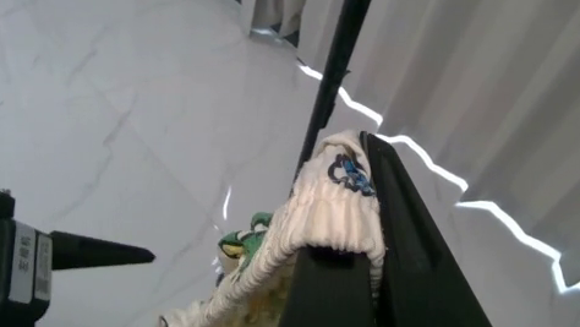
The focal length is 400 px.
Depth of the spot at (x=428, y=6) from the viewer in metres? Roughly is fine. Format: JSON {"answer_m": 1.3}
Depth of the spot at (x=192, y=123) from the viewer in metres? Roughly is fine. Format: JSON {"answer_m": 1.4}
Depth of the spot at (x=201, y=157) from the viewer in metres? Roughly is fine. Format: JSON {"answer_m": 1.3}
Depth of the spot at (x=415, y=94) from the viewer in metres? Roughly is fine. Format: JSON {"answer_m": 1.5}
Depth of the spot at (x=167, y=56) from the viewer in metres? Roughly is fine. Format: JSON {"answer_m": 1.6}
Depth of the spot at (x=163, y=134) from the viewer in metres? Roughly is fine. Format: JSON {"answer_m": 1.4}
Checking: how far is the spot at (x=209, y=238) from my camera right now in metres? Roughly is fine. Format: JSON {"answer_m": 1.1}
